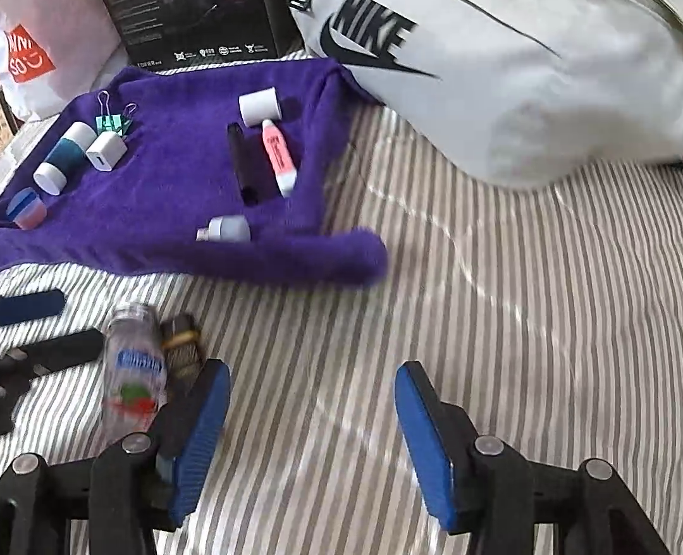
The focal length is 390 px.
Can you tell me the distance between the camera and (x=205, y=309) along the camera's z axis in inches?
9.15

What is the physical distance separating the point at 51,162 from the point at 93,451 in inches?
10.83

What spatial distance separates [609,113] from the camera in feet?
0.525

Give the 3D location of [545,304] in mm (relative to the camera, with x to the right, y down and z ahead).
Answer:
(123, 16, 211)

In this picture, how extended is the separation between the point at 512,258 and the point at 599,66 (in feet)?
0.423

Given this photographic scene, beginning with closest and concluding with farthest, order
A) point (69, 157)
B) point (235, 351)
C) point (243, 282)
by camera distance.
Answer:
1. point (235, 351)
2. point (243, 282)
3. point (69, 157)

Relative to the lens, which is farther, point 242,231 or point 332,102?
point 332,102

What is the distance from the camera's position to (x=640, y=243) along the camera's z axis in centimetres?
22.5

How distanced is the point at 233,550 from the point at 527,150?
282mm

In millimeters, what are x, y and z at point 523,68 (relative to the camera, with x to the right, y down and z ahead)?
(100, -111, 171)

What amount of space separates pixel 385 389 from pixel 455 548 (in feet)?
0.308

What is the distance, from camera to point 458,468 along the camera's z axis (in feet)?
0.236

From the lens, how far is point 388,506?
0.166 metres

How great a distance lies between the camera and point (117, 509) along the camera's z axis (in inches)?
2.07

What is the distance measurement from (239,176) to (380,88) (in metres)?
0.130

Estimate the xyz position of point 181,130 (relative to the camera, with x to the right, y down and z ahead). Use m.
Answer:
(-0.149, -0.139, 0.326)

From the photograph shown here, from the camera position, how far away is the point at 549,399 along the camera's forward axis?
0.183 metres

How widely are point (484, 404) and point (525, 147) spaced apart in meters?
0.153

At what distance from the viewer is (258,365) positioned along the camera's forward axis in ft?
0.694

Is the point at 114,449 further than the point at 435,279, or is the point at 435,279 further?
the point at 435,279

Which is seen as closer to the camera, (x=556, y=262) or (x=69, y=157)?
(x=556, y=262)

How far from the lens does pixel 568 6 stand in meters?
0.135

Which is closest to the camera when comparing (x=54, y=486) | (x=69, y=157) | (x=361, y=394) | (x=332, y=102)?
(x=54, y=486)
